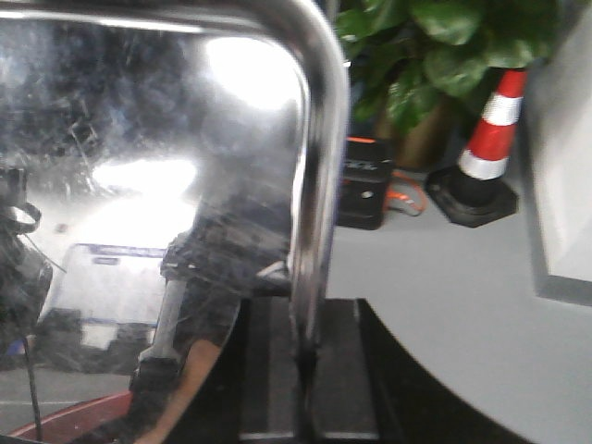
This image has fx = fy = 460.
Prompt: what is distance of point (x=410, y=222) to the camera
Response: Around 59.0 inches.

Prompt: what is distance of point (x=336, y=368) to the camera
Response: Around 3.8 inches.

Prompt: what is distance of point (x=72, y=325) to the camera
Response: Around 6.4 inches.

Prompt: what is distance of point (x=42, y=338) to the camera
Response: Around 6.6 inches.

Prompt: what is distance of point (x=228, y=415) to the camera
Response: Around 3.3 inches.

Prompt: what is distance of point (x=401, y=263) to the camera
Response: Around 53.0 inches.

